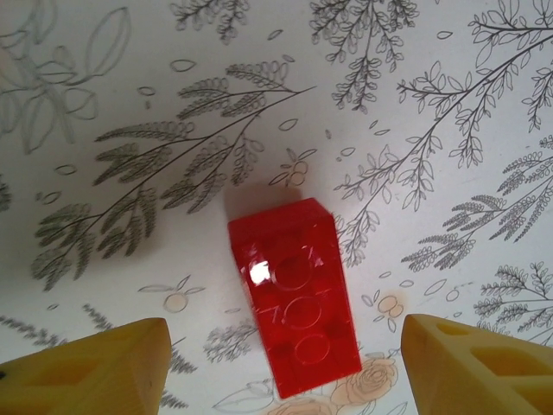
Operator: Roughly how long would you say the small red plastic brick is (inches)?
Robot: About 2.5 in
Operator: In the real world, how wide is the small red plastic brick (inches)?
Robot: About 1.2 in
